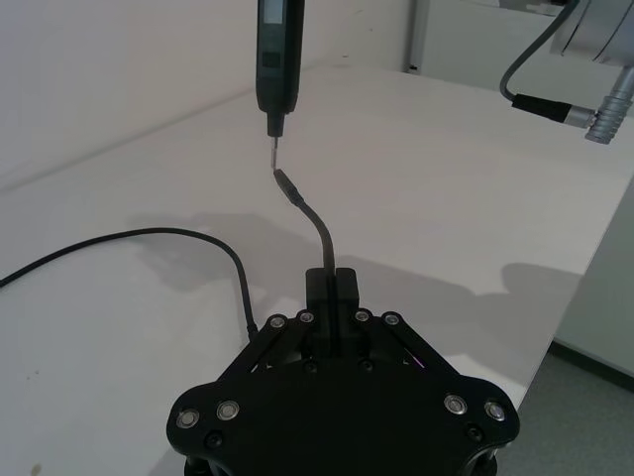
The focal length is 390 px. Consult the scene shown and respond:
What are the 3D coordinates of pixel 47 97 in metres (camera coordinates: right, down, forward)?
(-0.289, -0.153, 0.415)

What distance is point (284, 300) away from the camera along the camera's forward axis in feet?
0.935

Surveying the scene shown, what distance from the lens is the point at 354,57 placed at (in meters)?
0.773

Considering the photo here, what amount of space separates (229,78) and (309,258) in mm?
403

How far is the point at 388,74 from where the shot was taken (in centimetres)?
69.2

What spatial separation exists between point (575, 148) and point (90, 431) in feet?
1.770

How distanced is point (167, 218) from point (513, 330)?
0.307 m

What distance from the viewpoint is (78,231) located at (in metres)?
0.363

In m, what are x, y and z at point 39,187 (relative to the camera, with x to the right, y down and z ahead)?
(-0.307, -0.057, 0.428)

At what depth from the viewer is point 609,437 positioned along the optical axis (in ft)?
2.710

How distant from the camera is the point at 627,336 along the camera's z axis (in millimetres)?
812

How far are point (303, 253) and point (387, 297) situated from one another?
0.081 meters

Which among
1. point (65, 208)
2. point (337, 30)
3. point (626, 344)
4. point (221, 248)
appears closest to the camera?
point (221, 248)

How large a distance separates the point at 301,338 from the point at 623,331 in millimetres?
952

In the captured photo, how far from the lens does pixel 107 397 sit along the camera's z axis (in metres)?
0.231

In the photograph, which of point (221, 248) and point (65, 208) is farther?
point (65, 208)

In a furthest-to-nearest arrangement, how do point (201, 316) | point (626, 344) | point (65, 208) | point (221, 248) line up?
point (626, 344), point (65, 208), point (221, 248), point (201, 316)

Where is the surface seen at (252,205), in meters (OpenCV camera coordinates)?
(-0.063, -0.033, 0.382)

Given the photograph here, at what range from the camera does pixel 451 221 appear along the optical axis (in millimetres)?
351

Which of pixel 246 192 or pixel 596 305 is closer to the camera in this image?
pixel 246 192

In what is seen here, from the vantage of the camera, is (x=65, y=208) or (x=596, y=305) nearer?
(x=65, y=208)

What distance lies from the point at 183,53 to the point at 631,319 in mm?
963

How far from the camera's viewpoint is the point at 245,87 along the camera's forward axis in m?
0.627
